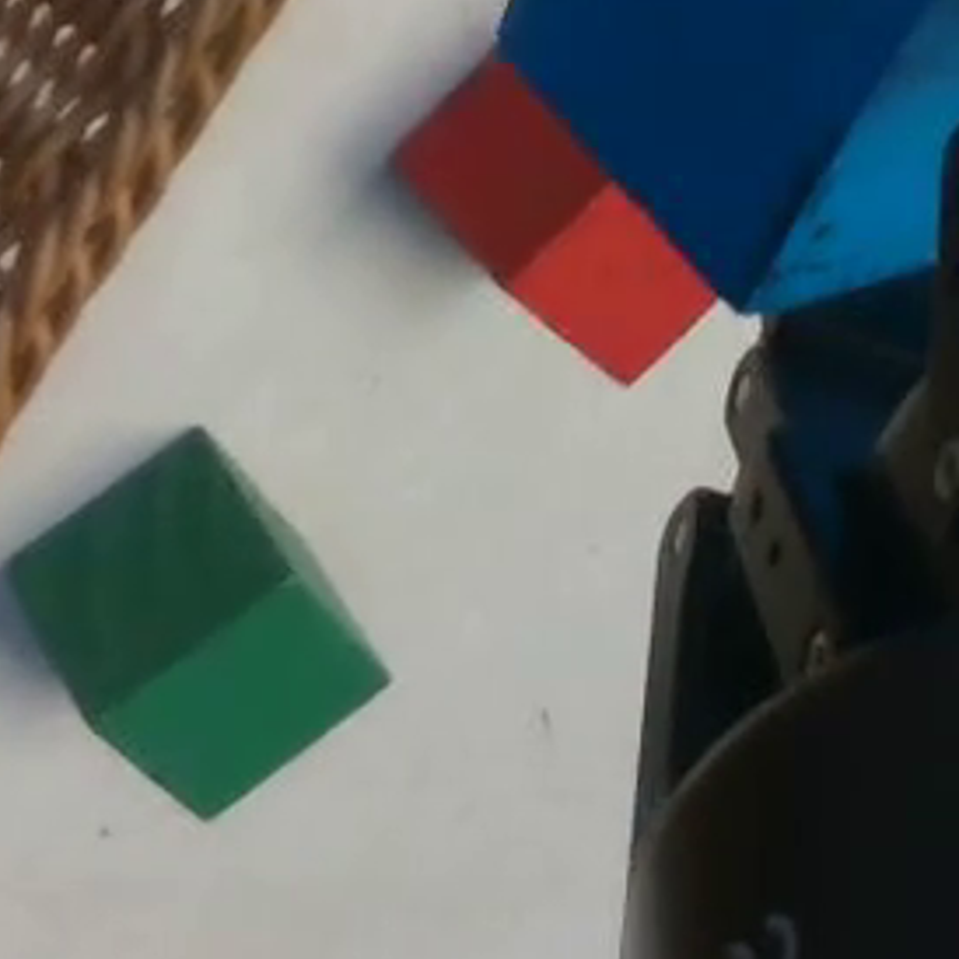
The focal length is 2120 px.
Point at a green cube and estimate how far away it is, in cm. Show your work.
Pixel: (187, 617)
Edge pixels: (99, 499), (289, 758)
Span in the image = √((289 − 99)² + (758 − 499)²) = 321 px
Physical span ≈ 6.8 cm
Distance = focal length × physical span / span in the image = 2120 × 6.8 / 321 = 44.9 cm
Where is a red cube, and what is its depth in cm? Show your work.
Pixel: (509, 180)
Edge pixels: (441, 106), (664, 348)
Span in the image = √((664 − 441)² + (348 − 106)²) = 329 px
Physical span ≈ 6.7 cm
Distance = focal length × physical span / span in the image = 2120 × 6.7 / 329 = 43.2 cm
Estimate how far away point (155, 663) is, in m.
0.423
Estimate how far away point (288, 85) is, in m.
0.412
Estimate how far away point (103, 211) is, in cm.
33.1
